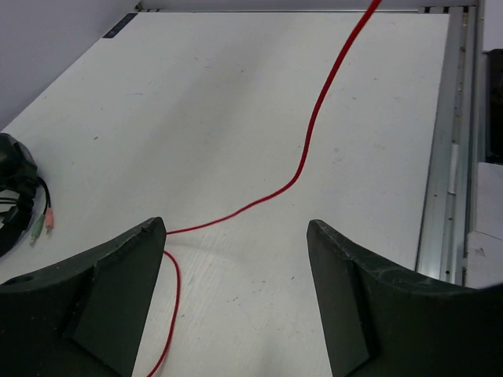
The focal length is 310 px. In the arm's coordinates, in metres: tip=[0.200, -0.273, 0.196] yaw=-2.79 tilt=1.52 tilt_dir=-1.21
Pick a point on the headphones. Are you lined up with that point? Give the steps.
Headphones: pixel (20, 178)
Where the gripper would land if lowered straight down: (277, 320)
Error right in the picture ≈ -0.337 m
Error up in the picture ≈ 0.183 m
Picture right, in the arm's axes = (cos(yaw), sin(yaw)) = (cos(-2.79), sin(-2.79)) = (-0.939, -0.344)
Picture up, in the arm's axes = (-sin(yaw), cos(yaw)) = (0.344, -0.939)
Move = error right · picture right + error up · picture up = -0.337 · (-0.939, -0.344) + 0.183 · (0.344, -0.939) = (0.379, -0.056) m
Target = tip + move = (0.200, -0.273) + (0.379, -0.056) = (0.579, -0.329) m
Length of the move = √(0.379² + (-0.056)²) = 0.383 m
Lined up (within 0.02 m)? 0.383 ≥ 0.02, so no
